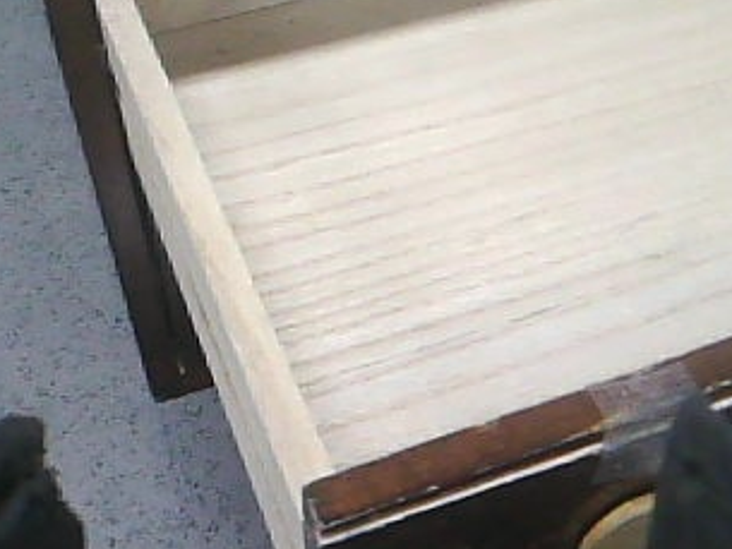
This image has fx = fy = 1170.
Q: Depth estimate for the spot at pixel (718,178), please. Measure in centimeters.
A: About 34.4 cm from the camera.
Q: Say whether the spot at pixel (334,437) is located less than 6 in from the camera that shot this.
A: no
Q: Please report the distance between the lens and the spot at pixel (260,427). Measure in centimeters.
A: Roughly 23.7 cm.
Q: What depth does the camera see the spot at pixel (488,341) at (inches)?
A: Somewhere near 12.1 in.
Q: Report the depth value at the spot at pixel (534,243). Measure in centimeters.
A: 32.9 cm or so.
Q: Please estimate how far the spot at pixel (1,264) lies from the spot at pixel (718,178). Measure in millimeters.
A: Straight line: 303 mm.
